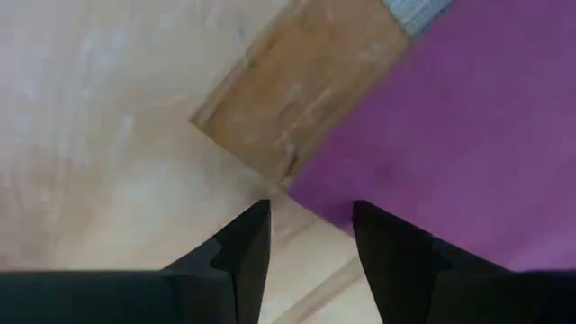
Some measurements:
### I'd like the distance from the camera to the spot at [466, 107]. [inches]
~4.1 in

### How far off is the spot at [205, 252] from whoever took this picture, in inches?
~2.5 in

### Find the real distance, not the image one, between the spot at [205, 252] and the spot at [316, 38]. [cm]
~6.7 cm

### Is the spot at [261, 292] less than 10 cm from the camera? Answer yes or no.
Yes

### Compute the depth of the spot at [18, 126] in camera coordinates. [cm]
~8.8 cm

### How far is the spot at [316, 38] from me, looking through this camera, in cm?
~8.7 cm

